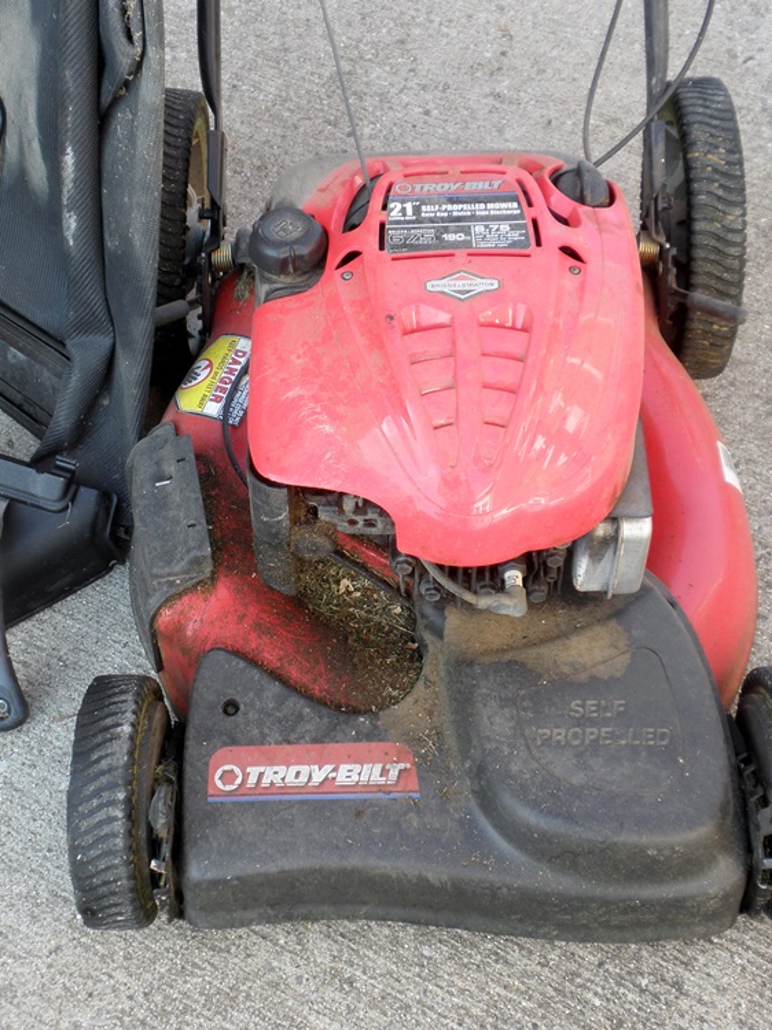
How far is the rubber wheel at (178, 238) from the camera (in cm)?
151.9
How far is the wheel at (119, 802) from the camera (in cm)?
120.0
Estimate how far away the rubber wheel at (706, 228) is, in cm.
151.3
